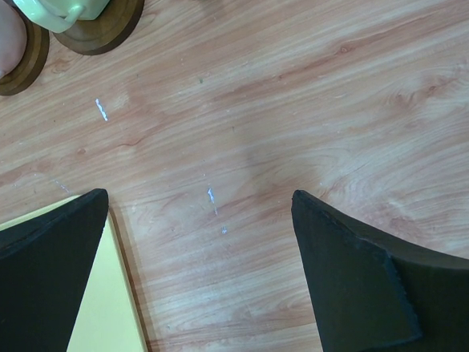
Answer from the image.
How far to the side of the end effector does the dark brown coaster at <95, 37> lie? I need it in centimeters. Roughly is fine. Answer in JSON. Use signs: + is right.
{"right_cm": -11}
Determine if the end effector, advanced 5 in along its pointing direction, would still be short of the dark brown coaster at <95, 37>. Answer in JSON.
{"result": true}
